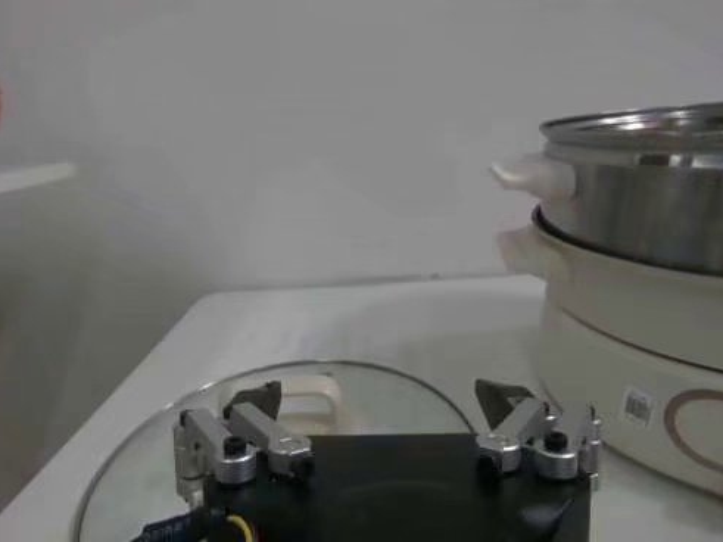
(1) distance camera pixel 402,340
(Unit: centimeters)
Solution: about 53.6 cm
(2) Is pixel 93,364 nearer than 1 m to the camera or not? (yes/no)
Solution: yes
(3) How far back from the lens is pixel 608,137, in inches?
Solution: about 11.0 in
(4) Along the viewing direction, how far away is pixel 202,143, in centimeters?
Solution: about 65.1 cm
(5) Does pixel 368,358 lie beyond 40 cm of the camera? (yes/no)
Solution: yes
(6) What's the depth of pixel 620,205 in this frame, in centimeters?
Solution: about 28.3 cm
